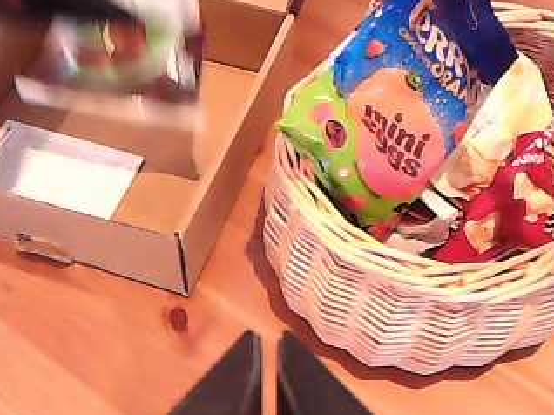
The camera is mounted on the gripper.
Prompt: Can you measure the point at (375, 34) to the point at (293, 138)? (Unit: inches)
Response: 2.7 inches or so.

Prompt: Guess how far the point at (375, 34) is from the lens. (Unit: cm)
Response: The point at (375, 34) sits about 40.3 centimeters away.

